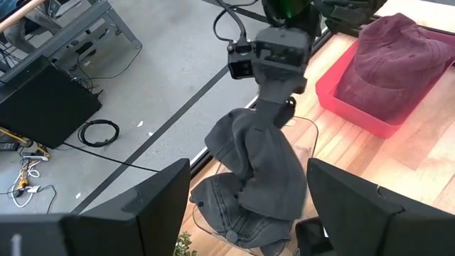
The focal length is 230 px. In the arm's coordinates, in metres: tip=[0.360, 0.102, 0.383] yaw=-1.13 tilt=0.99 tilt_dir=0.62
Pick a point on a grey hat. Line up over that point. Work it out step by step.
Grey hat: pixel (259, 166)
Spot straight below the gripper: below the picture
Gap right in the picture ≈ -0.021 m
Gap up in the picture ≈ 0.093 m
Picture right, in the arm's axes = (cos(yaw), sin(yaw)) = (cos(-1.13), sin(-1.13)) = (0.427, -0.904)
Picture up, in the arm's axes = (-sin(yaw), cos(yaw)) = (0.904, 0.427)
Move = gap right × picture right + gap up × picture up = -0.021 × (0.427, -0.904) + 0.093 × (0.904, 0.427) = (0.075, 0.059) m
Target = tip + move = (0.360, 0.102) + (0.075, 0.059) = (0.435, 0.161) m
Length of the move = √(0.075² + 0.059²) = 0.095 m
Lined up before the move (within 0.02 m)? 0.095 ≥ 0.02, so no
